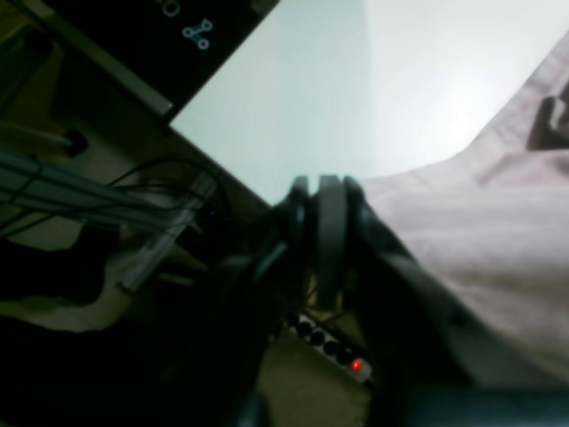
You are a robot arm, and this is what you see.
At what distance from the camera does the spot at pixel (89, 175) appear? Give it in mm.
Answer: 1049 mm.
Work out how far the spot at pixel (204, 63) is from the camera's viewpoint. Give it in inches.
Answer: 28 in.
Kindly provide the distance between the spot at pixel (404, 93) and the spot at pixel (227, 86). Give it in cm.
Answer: 12 cm.
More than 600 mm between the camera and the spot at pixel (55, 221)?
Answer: Yep.
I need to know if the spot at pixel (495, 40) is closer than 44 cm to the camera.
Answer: Yep.
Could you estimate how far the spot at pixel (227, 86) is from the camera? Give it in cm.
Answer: 23 cm.
